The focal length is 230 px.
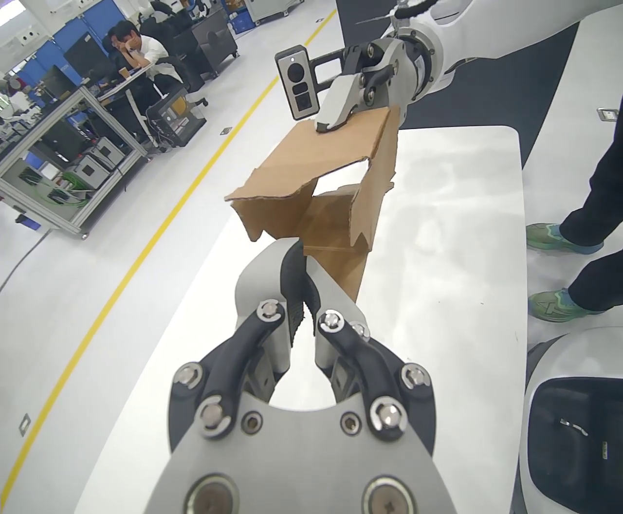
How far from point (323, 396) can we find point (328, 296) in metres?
0.289

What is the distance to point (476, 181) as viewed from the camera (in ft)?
1.354

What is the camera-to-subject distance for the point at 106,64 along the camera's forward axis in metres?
1.964

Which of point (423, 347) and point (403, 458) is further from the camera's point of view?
point (423, 347)

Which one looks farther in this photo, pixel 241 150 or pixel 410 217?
pixel 241 150

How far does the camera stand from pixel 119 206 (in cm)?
231.7

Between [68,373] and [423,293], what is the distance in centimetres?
216.3

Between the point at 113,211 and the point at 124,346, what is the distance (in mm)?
1634

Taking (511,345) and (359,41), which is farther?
(359,41)

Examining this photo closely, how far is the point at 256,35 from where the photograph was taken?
3940 millimetres

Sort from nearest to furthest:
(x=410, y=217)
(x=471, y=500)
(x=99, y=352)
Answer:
(x=471, y=500) → (x=410, y=217) → (x=99, y=352)

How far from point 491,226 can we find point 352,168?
300mm

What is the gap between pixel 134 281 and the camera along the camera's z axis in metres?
1.645

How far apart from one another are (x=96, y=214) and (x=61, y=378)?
1.704 metres

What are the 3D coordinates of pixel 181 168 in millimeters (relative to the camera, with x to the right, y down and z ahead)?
(-1211, -901, 2268)

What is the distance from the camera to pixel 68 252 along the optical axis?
2.216 metres

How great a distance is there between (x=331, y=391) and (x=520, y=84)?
42.78 inches

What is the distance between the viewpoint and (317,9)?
11.811ft

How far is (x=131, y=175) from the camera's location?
259.4 cm

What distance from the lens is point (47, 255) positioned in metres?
2.365

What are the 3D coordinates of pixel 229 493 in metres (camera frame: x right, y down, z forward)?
(-0.016, 0.050, 0.046)

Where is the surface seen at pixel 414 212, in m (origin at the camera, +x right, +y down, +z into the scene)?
(0.204, -0.086, 0.424)

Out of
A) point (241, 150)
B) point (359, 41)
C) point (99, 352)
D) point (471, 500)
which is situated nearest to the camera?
point (471, 500)
